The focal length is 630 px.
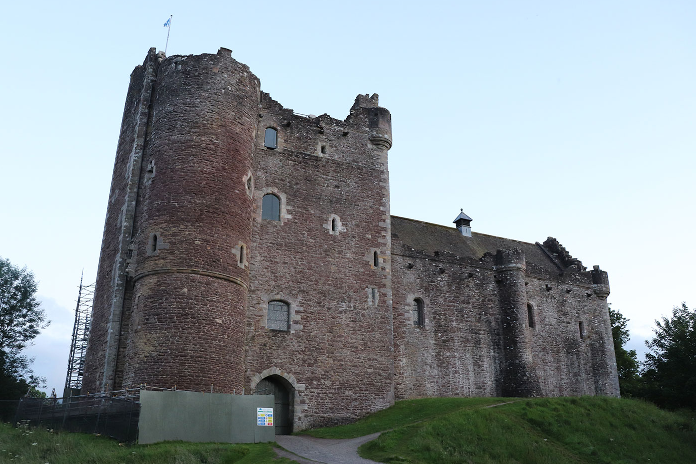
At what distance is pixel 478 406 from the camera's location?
2529 cm

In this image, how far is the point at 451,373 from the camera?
31.0 m

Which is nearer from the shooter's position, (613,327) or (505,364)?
(505,364)

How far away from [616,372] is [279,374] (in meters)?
22.3

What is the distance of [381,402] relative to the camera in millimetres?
27132

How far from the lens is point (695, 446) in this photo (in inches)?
988

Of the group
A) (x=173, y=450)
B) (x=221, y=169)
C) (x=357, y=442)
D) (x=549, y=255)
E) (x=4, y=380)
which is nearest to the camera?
(x=173, y=450)

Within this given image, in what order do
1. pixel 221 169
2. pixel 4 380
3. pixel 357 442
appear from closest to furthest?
pixel 357 442, pixel 221 169, pixel 4 380

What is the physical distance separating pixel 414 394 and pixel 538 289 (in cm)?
1128

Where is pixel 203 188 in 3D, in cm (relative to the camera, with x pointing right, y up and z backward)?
(-562, 168, -2433)

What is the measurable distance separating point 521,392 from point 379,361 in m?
8.36

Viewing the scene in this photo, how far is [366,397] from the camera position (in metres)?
26.8

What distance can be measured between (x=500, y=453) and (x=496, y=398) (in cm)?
810

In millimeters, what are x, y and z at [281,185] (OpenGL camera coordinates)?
(-2983, 2089, -28342)

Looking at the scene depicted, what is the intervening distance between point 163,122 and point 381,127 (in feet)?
36.4

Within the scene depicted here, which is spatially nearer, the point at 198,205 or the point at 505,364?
the point at 198,205

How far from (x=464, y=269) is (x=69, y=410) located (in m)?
20.4

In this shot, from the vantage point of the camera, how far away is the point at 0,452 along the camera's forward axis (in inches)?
733

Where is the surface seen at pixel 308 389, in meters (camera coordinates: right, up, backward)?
(-1.62, -6.44, -25.74)

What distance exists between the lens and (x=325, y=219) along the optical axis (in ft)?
94.6

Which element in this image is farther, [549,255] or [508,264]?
[549,255]

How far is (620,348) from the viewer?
47.1 metres

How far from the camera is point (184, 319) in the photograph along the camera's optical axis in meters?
22.2
